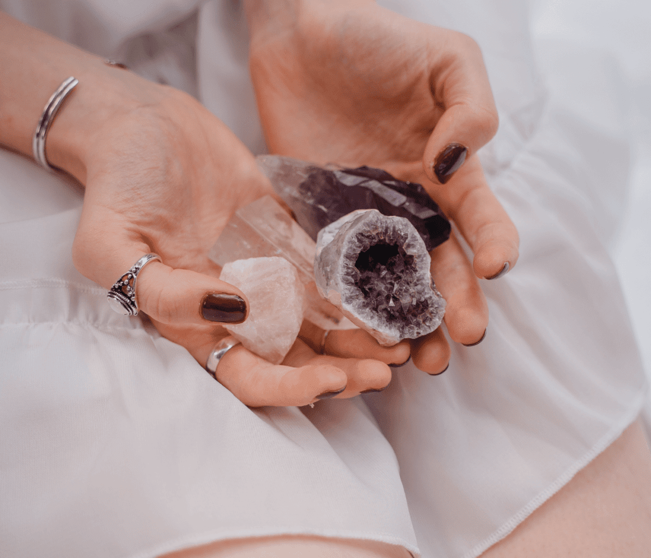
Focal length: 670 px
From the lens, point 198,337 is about 25 cm away.
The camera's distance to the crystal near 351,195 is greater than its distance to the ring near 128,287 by 4 cm.
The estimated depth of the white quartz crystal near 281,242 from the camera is 27 cm.
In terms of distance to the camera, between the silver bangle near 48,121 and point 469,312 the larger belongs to the silver bangle near 48,121.
